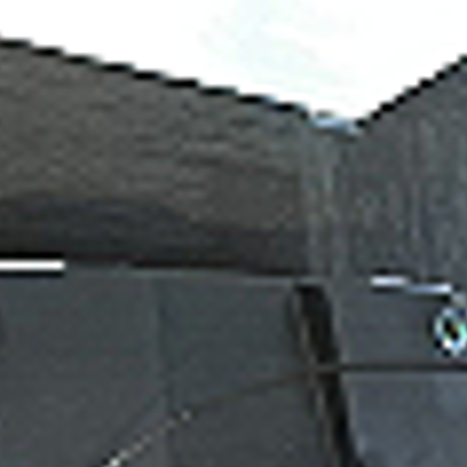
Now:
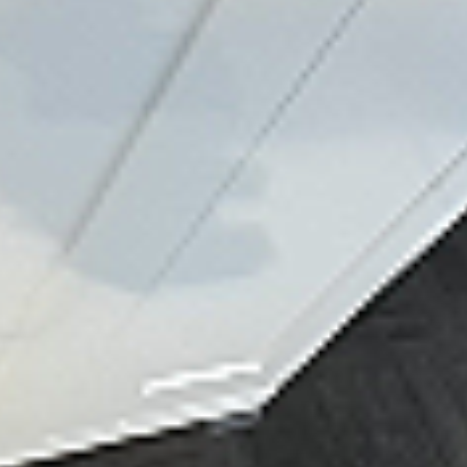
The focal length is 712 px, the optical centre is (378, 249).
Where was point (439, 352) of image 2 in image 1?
out of view
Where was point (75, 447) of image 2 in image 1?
[182, 73]
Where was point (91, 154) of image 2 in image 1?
out of view
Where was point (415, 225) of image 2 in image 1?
out of view
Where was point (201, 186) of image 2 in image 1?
out of view
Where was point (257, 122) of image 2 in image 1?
out of view
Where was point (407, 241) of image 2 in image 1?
out of view
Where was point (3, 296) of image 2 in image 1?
out of view
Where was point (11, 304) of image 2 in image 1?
out of view
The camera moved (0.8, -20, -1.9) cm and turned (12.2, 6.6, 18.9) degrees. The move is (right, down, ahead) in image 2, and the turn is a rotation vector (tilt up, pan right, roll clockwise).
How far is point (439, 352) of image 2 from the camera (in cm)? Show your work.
Same point in image 1: out of view, so can't triangulate
Estimated depth ≈ 168.1 cm
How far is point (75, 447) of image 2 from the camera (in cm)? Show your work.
Same point in image 1: (182, 73)
Lens distortion: small
Without the rotation = (182, 73) rotated by (-12.2, -6.6, -18.9) degrees = (73, 309)
Parallax in y = 309 - 447 = -138 px
Pixels from centre = 309 - 249 = 60 px
Depth = (focal length · move down - pixels from centre · move ahead) / parallax = (712 · (-20) - 60 · (-1.9)) / (-138) = (-14240 - (-114)) / (-138) = -14126 / (-138) = 102.4 cm
